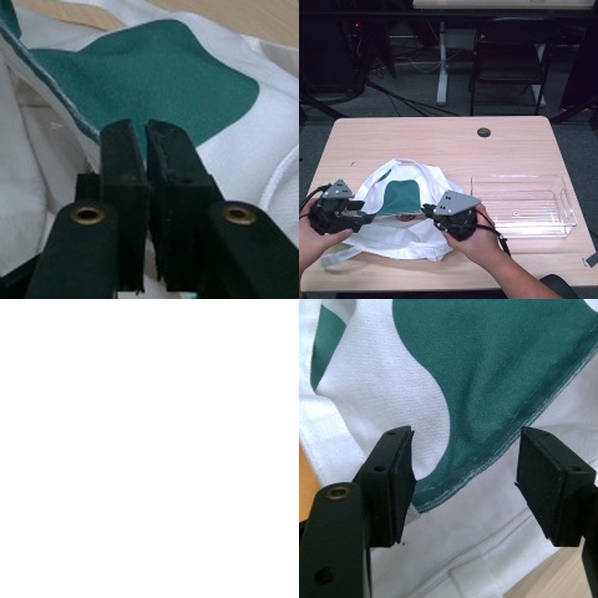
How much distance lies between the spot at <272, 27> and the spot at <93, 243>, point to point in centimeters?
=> 48.5 centimetres
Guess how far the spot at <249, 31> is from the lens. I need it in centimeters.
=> 47.6 centimetres
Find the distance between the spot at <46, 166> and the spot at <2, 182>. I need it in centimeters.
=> 4.3 centimetres
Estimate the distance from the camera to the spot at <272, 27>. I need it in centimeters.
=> 49.2 centimetres
